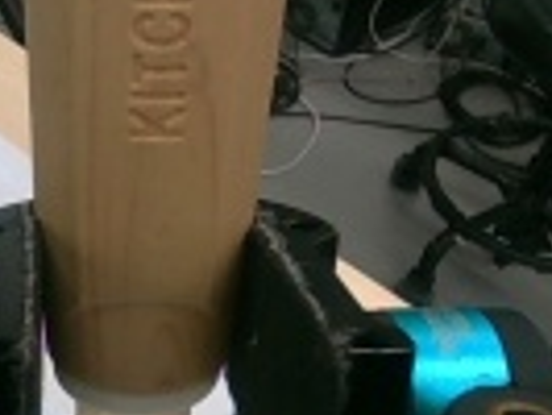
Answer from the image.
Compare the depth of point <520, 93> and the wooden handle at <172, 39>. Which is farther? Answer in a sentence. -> Depth comparison of point <520, 93> and the wooden handle at <172, 39>: the farther is point <520, 93>.
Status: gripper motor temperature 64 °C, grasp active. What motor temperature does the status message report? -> 64 °C
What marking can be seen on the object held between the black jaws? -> Raised or engraved capital letters reading "KITC" run along its length, with the rest cut off by the photo's edge.
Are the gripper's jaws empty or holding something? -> They are holding something, with one jaw on each side of it.
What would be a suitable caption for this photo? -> A robotic gripper grasps a wood-coloured handle, with tangled black cables in the background.
